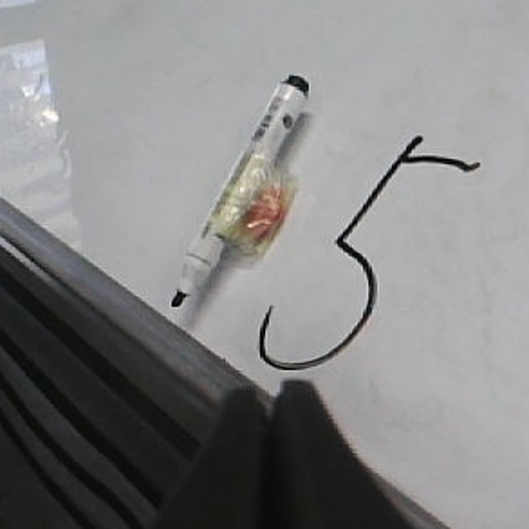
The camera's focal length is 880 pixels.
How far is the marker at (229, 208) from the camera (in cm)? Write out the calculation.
Real span ≈ 13.1 cm
Edge pixels: (176, 306), (301, 77)
Apparent span = sqrt((301 - 176)^2 + (306 - 77)^2) = 261 px
Distance = focal length * real span / apparent span = 880 * 13.1 / 261 = 44.2 cm
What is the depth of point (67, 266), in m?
0.528
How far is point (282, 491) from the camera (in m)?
0.093
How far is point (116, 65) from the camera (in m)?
0.611
